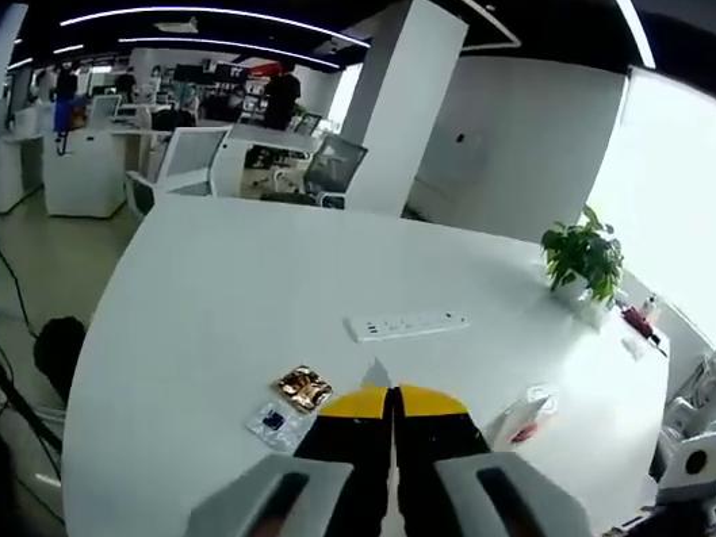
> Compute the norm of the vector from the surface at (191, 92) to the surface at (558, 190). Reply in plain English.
Close to 5.43 meters.
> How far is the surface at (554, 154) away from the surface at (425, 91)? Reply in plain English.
It's about 1.42 meters.
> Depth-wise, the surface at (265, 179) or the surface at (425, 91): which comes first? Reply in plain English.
That's the surface at (425, 91).
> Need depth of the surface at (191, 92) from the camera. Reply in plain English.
Close to 3.56 meters.
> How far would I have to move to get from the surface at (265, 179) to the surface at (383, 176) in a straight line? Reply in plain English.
I get 1.83 meters.
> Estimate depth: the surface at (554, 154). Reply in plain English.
Maybe 2.07 meters.
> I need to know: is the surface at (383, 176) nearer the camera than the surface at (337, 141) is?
no
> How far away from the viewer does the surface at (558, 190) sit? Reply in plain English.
About 2.07 meters.
